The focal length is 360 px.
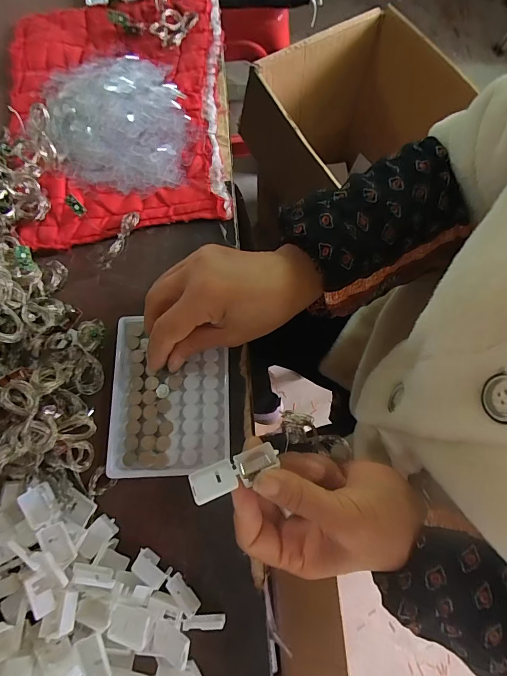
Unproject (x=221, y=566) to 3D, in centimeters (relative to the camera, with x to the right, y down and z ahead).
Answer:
(-2.4, 17.0, 26.7)

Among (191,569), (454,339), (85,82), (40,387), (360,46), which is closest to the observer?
(454,339)

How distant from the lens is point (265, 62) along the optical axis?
0.695 metres

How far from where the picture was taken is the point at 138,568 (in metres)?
0.252

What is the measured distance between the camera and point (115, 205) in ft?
1.130

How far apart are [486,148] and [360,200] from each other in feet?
0.301

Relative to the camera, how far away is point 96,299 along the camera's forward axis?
12.74 inches

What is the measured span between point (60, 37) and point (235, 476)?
506mm

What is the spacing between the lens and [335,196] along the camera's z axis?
278 mm

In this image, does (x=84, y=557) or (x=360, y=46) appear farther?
(x=360, y=46)

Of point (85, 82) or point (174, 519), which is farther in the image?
point (85, 82)

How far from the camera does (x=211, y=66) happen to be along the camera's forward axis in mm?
394

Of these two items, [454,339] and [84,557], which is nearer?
[454,339]

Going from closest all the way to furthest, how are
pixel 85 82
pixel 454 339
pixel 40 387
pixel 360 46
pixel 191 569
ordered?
pixel 454 339
pixel 40 387
pixel 191 569
pixel 85 82
pixel 360 46

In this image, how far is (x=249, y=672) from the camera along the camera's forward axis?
248 mm

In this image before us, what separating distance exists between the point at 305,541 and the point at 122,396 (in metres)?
0.175

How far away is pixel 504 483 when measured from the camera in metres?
0.184

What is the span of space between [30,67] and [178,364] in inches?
14.89

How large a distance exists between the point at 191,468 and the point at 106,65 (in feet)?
1.399

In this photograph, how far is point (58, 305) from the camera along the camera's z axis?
29.1cm

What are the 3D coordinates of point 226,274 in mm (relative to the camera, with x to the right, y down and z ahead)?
(-18, -43, 242)

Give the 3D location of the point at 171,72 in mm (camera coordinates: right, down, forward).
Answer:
(-89, -288, 388)

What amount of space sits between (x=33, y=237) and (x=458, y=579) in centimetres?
41.7
